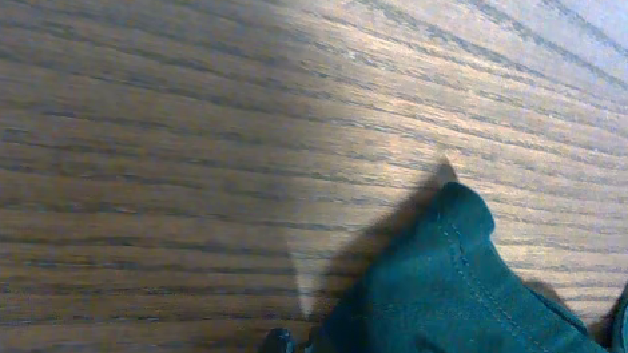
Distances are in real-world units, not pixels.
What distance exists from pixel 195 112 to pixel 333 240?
0.045 metres

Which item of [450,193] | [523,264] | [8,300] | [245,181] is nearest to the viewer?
[8,300]

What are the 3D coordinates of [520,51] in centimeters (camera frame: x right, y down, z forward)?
(6.4, -3.9, 14.0)

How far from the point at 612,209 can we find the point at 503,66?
0.254ft

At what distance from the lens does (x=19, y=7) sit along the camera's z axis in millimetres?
76

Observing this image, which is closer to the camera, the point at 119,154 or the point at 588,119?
the point at 119,154

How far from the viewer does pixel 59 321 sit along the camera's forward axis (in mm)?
79

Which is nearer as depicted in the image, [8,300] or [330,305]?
[8,300]

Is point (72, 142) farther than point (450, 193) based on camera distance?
No

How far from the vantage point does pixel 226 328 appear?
0.095 meters

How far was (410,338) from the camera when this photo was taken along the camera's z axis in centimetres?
11.2

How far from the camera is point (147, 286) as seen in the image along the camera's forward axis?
87 mm

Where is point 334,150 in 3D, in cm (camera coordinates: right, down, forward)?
(0.5, -0.6, 10.8)

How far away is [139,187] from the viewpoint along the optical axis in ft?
0.282

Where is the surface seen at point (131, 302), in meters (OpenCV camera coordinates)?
(-0.037, 0.026, 0.085)

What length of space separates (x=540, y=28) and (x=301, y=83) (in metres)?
0.090

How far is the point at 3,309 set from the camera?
0.244 ft

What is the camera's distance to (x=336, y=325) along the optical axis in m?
0.106

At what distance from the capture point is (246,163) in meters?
0.097

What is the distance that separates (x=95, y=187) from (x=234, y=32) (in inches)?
1.73

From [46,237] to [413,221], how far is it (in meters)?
0.088

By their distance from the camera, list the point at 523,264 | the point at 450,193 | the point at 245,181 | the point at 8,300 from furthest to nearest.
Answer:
the point at 523,264 → the point at 450,193 → the point at 245,181 → the point at 8,300
